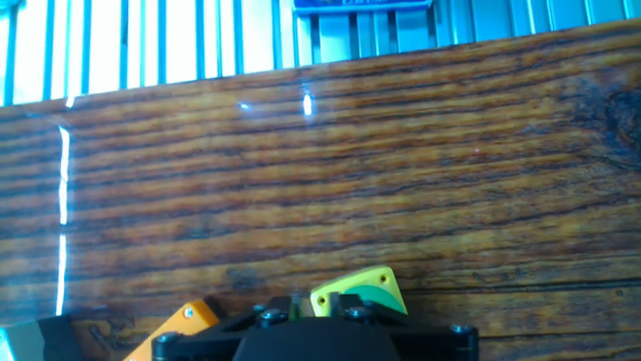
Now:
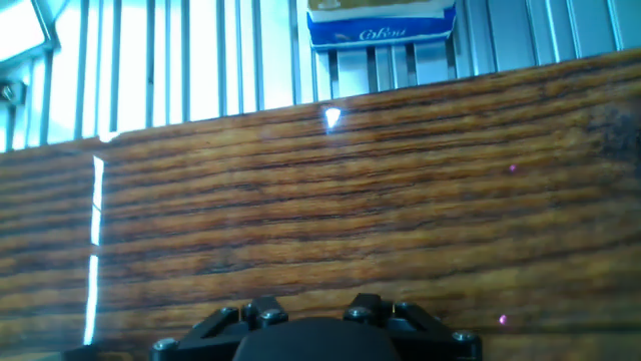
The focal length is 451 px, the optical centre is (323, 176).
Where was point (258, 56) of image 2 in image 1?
[238, 19]
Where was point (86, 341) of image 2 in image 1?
[58, 311]
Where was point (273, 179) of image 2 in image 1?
[254, 145]
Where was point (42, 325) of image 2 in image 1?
[11, 293]
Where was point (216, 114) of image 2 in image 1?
[194, 77]
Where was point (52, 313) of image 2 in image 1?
[21, 280]
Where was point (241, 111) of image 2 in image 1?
[220, 75]
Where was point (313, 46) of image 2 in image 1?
[295, 9]
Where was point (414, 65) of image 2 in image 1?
[395, 33]
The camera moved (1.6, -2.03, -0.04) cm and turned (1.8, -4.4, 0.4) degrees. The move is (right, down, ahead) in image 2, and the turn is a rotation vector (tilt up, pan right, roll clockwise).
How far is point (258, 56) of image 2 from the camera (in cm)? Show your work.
In image 1: (238, 19)
Lens distortion: small
Corrected for the turn = (238, 19) rotated by (-1.8, 4.4, -0.4) degrees = (273, 37)
Shift in y = 37 - 56 = -19 px
Pixels from centre = 37 - 176 = -139 px
Depth = (focal length × move down - pixels from centre × move ahead) / shift = (451 × (-2.03) - (-139) × (-0.04)) / (-19) = (-915.53 - 5.56) / (-19) = -921.09 / (-19) = 48.5 cm
